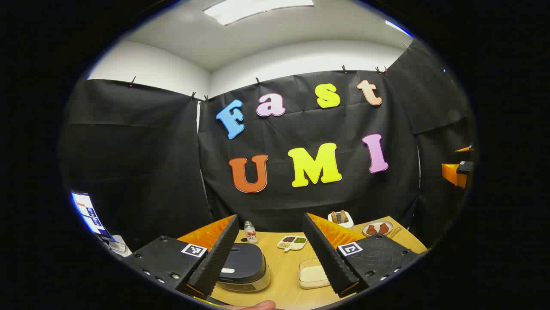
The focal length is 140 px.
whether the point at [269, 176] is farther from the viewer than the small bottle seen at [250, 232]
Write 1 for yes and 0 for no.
1
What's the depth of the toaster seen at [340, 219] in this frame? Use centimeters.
It's 55.3 cm away.
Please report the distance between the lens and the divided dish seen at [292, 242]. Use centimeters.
The camera is 60.1 cm from the divided dish seen at [292, 242].
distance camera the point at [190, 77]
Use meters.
It's 1.341 m away.
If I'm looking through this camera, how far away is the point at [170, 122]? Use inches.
Approximately 33.8 in.
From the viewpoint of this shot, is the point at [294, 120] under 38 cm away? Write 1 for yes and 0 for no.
0
